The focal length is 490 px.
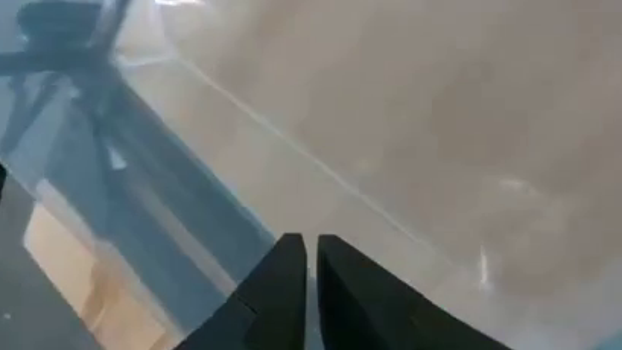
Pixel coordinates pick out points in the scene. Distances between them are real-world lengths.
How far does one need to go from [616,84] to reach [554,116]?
0.016 metres

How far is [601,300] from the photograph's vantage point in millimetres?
146

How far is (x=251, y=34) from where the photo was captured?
0.607 ft

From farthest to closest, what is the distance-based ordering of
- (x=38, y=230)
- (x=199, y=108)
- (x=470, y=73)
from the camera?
(x=38, y=230) → (x=199, y=108) → (x=470, y=73)

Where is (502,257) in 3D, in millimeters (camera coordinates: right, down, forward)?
(59, 26, 158)

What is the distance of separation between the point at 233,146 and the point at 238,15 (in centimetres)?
5.2

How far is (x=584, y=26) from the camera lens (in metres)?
0.133

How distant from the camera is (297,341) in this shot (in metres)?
0.065

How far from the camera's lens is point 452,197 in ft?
0.532

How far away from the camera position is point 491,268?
16.0cm

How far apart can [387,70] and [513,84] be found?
3.8 centimetres

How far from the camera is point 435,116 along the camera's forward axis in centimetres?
15.9

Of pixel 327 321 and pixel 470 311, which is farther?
pixel 470 311

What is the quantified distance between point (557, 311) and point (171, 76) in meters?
0.170

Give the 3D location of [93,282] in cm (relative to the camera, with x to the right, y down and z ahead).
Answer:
(-16.1, 7.9, 35.1)

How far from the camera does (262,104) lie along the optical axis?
191 mm

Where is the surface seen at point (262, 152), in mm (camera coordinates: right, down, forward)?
(-20, -9, 196)

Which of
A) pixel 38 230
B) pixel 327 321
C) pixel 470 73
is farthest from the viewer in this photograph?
pixel 38 230

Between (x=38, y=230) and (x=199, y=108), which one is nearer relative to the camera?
(x=199, y=108)

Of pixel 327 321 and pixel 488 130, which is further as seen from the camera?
pixel 488 130

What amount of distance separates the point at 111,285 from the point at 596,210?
304 millimetres

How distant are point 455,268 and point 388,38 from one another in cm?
7.8

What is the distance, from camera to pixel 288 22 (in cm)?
17.6
